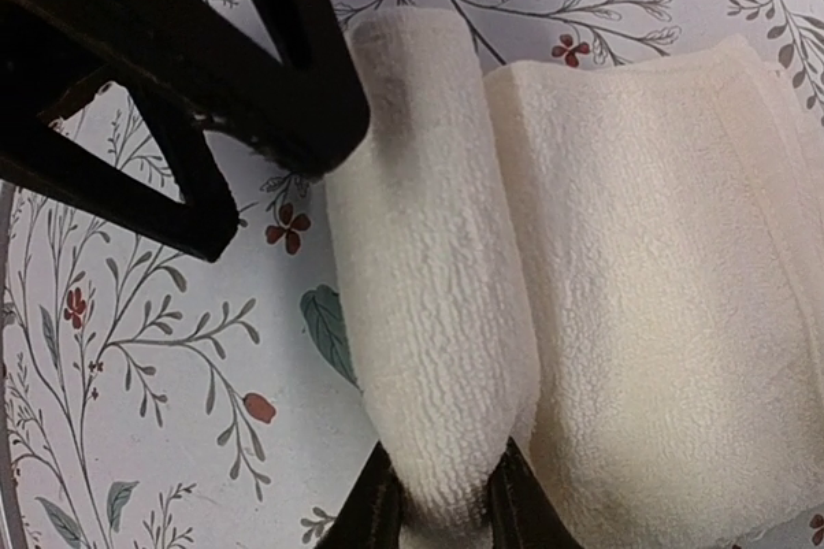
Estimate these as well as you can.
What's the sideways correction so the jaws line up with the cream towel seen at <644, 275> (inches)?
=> 2.0 inches right
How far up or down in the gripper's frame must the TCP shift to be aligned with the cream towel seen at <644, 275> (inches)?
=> 1.1 inches up
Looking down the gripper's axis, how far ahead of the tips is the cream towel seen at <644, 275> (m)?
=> 0.029 metres
